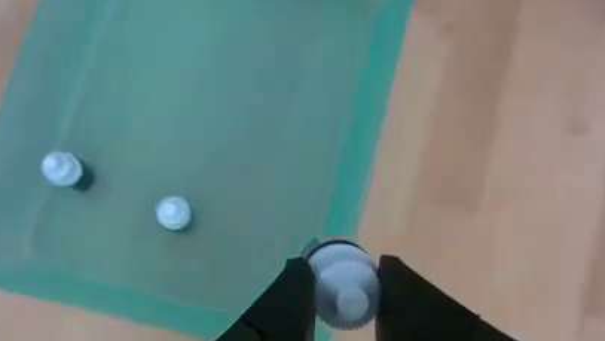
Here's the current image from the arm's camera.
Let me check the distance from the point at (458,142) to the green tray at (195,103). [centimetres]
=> About 18.2 cm
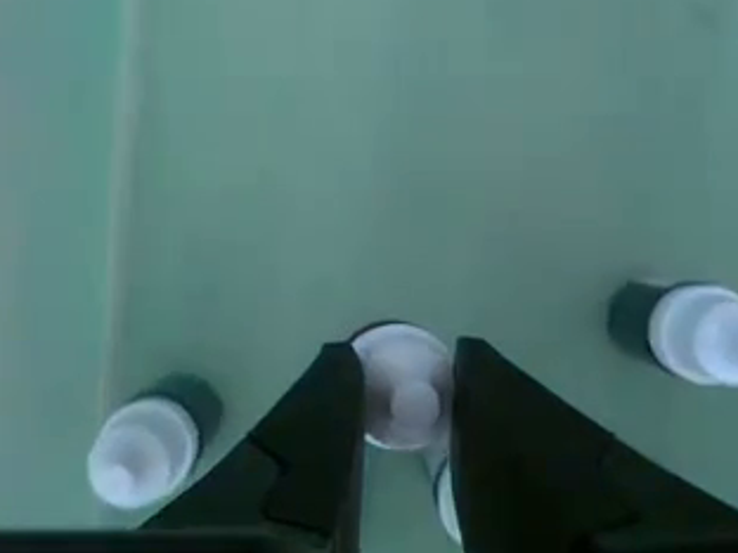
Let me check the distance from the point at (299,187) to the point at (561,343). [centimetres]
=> About 6.8 cm
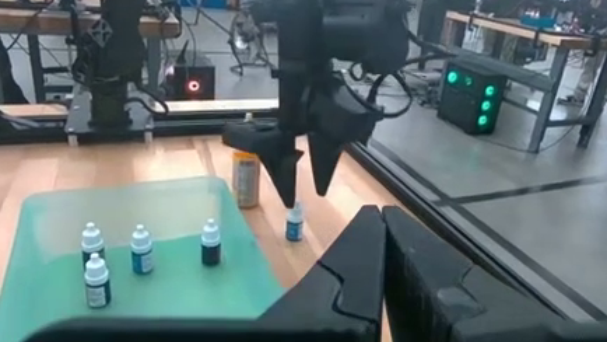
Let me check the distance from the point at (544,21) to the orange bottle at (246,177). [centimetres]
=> About 326.8 cm
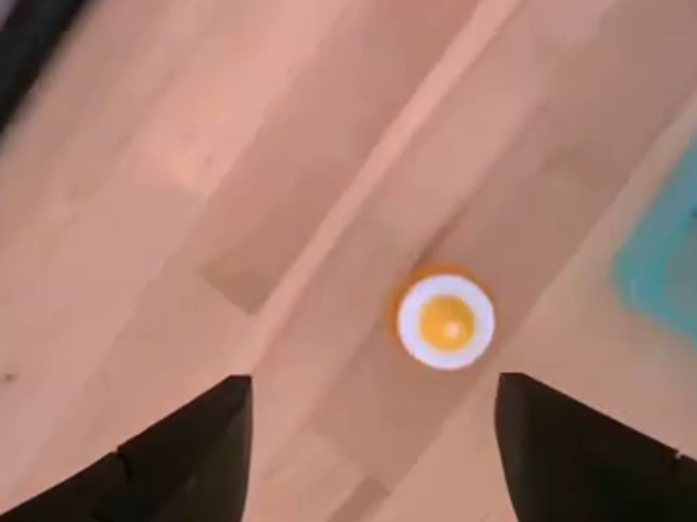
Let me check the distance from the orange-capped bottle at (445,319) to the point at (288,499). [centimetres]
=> About 10.6 cm
